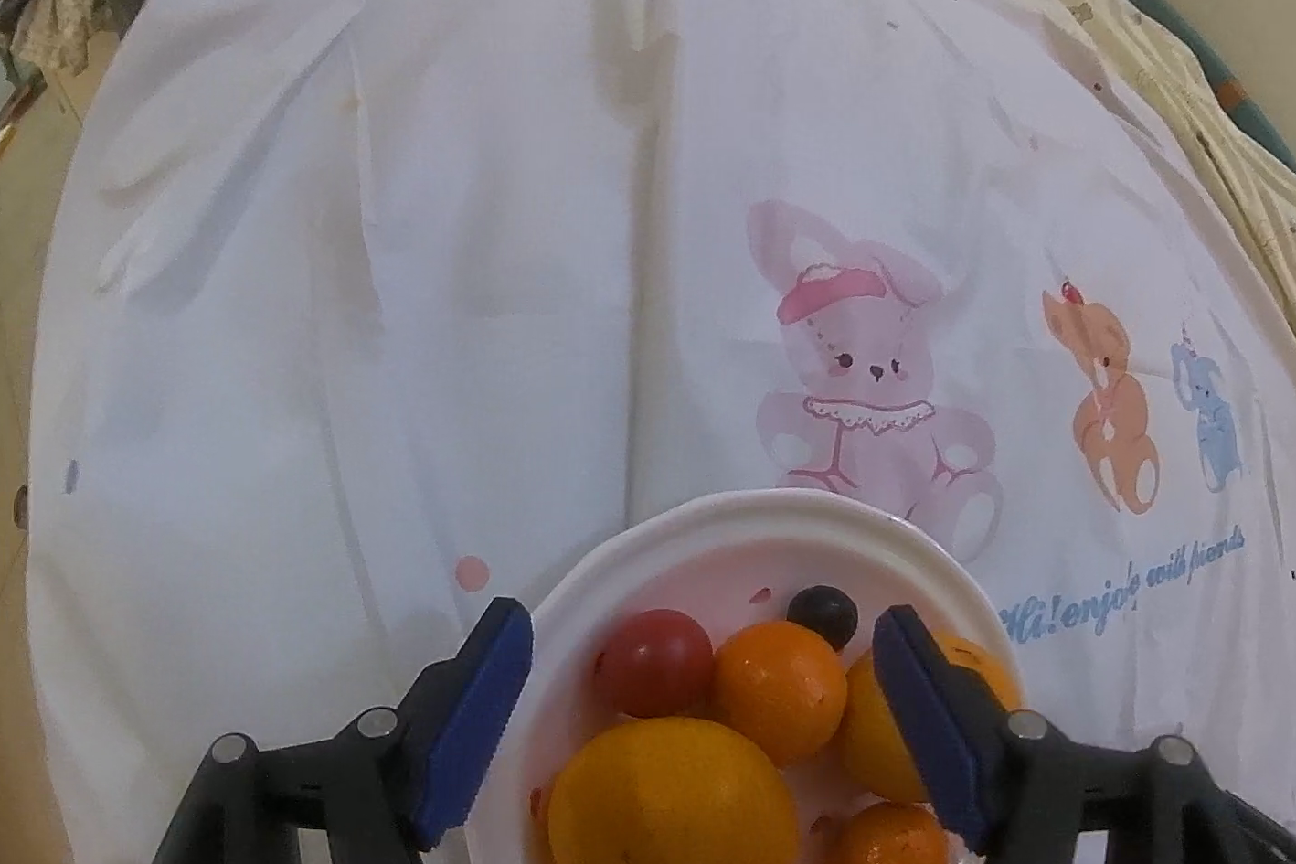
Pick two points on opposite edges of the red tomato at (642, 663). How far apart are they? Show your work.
Real size ≈ 3.3 cm
Endpoints: (595, 663), (714, 663)
Apparent size = 714 - 595 = 119 px
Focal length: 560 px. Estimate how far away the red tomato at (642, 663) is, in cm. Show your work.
Distance = focal length × real size / apparent size = 560 × 3.3 / 119 = 15.5 cm
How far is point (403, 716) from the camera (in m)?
0.074
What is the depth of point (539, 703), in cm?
13.9
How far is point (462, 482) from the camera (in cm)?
15.2
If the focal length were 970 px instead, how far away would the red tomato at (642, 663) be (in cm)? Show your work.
Distance = focal length × real size / apparent size = 970 × 3.3 / 119 = 26.9 cm
